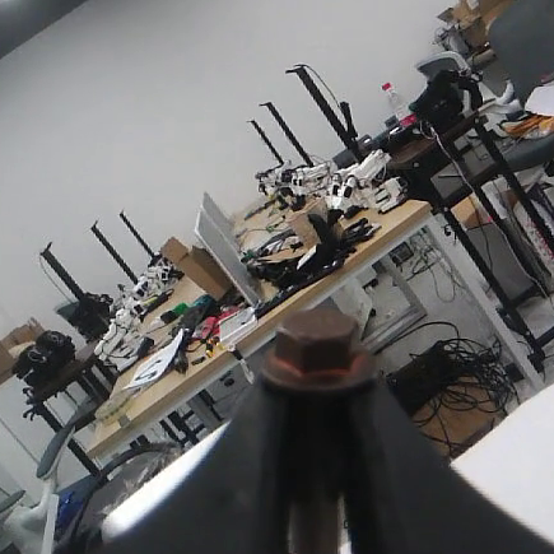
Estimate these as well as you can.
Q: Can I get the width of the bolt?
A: About 13 mm
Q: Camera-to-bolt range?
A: About 104 mm
